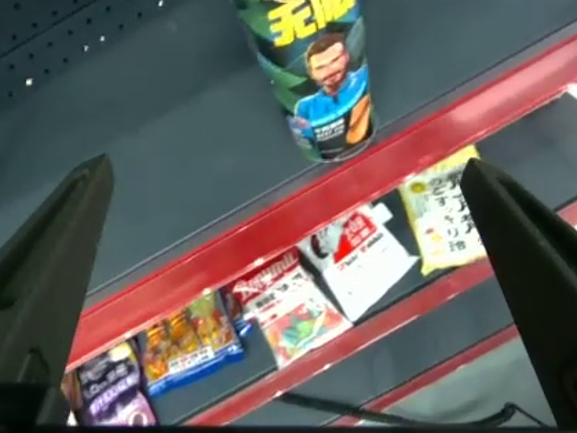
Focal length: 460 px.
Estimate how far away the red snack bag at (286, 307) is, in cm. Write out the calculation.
Real size ≈ 10.8 cm
Edge pixels: (259, 326), (317, 287)
Apparent size = sqrt((317 - 259)^2 + (326 - 287)^2) = 70 px
Distance = focal length * real size / apparent size = 460 * 10.8 / 70 = 71.0 cm
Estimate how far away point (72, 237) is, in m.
0.097
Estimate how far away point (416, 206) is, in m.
0.712
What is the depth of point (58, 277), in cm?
9.1
